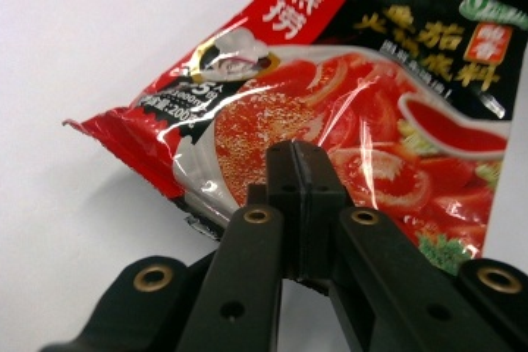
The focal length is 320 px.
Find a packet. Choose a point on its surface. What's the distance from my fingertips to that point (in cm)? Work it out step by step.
Where the fingertips would meet: at (299, 181), depth ~ 11.2 cm
Packet: at (380, 78), depth ~ 13.6 cm
Forward = object depth - fingertip depth = 13.6 - 11.2 = 2.4 cm
Right of the fingertips ~ 3.7 cm
Down from the fingertips ~ -4.4 cm
Straight-line distance = sqrt(forward**2 + right**2 + down**2) = sqrt(2.4**2 + 3.7**2 + (-4.4)**2) = 6.2 cm
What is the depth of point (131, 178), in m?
0.146
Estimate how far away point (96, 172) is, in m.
0.146
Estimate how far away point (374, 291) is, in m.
0.057
